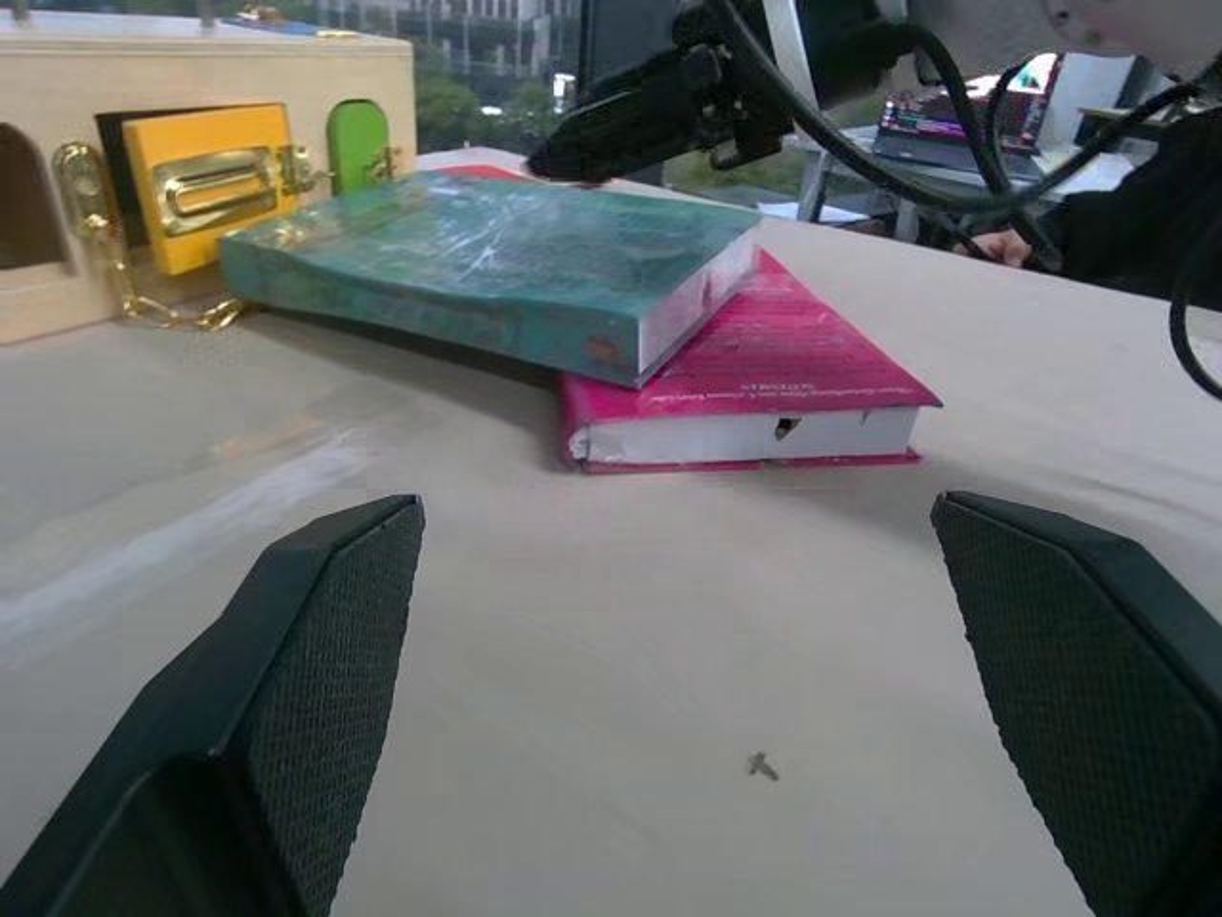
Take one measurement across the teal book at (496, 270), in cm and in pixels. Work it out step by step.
Actual size: about 25.1 cm
Edges: (235, 232), (722, 303)
Size in pixels = sqrt((722 - 235)^2 + (303 - 232)^2) = 492 px
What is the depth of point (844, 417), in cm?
30.8
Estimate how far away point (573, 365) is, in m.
0.315
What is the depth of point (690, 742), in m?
0.186
